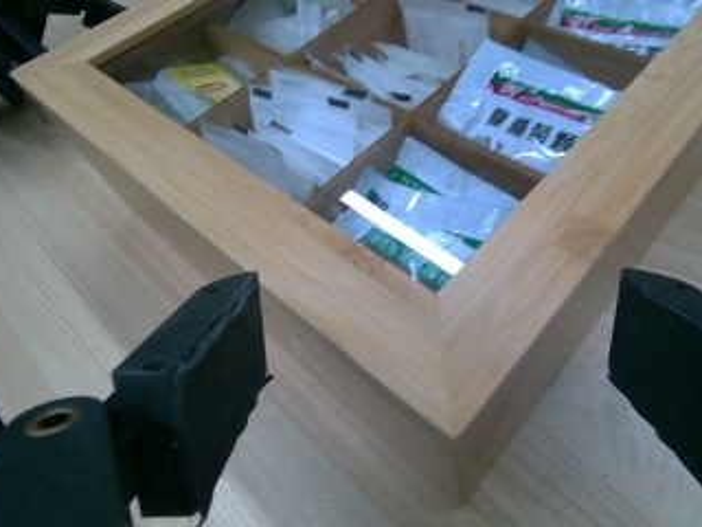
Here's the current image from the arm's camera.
<question>How far away does the box at (448,330) sit from the point where this was shot? Not visible? Then just say 'missing'.</question>
<answer>about 103 millimetres</answer>
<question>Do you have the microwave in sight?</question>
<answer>no</answer>
